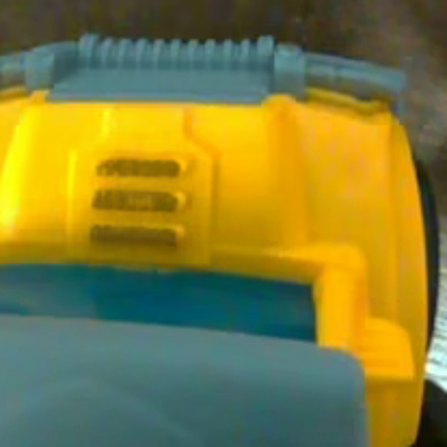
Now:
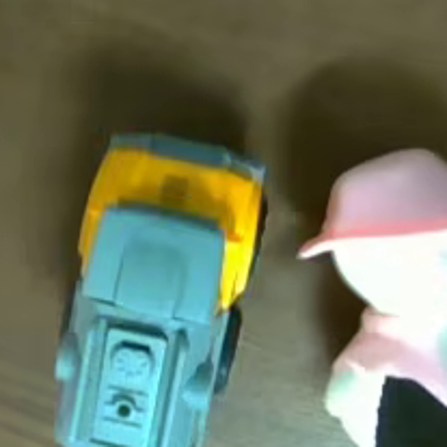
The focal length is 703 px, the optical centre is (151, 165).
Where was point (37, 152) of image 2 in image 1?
out of view
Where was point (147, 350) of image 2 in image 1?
out of view
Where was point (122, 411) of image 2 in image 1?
out of view
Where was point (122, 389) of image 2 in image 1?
out of view
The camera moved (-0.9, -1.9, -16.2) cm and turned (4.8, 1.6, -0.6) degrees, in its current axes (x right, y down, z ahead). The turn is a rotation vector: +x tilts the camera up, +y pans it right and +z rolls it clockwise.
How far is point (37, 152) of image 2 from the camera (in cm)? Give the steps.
In image 1: out of view, so can't triangulate
Depth by eye ≈ 27.9 cm
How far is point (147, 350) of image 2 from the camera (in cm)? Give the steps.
In image 1: out of view, so can't triangulate
Depth by eye ≈ 20.7 cm
